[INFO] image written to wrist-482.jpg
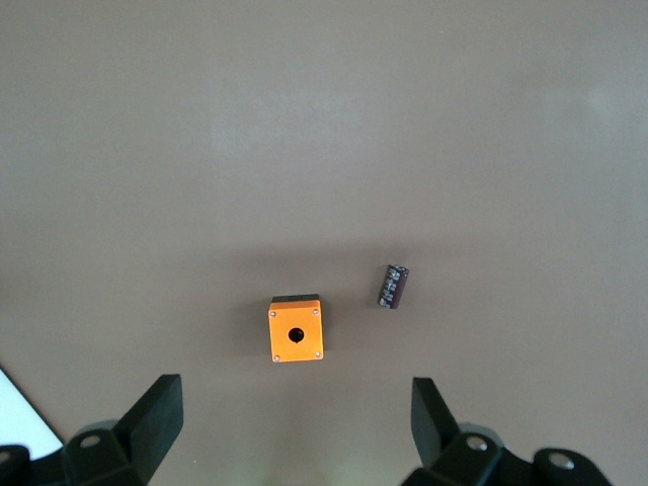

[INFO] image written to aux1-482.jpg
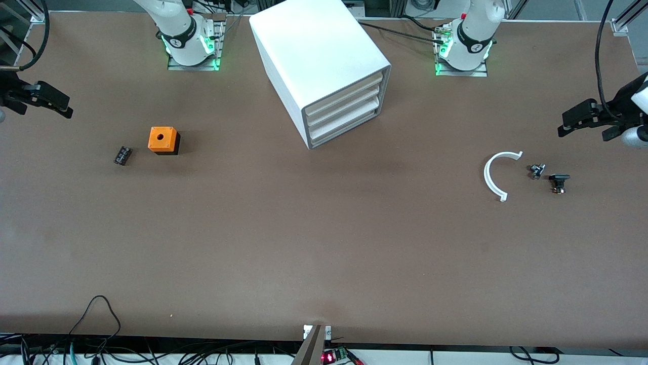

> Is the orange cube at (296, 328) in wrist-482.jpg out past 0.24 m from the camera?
yes
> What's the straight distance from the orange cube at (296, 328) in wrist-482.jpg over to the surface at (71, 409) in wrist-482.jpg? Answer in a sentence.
Measured in 3D, the distance from the orange cube at (296, 328) in wrist-482.jpg to the surface at (71, 409) in wrist-482.jpg is 0.397 m.
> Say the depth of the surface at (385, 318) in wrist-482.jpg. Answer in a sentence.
The estimated depth of the surface at (385, 318) in wrist-482.jpg from the camera is 0.613 m.
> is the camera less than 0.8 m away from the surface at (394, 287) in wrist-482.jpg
yes
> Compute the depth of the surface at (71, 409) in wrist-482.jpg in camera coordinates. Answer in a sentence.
The surface at (71, 409) in wrist-482.jpg appears at a camera distance of 0.617 m.
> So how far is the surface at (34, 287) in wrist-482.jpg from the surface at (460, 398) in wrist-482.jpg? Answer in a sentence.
A string stretched from the surface at (34, 287) in wrist-482.jpg to the surface at (460, 398) in wrist-482.jpg would measure 0.688 m.
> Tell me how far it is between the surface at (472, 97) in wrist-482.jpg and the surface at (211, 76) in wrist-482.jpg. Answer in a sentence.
A straight line from the surface at (472, 97) in wrist-482.jpg to the surface at (211, 76) in wrist-482.jpg would be 0.369 m long.
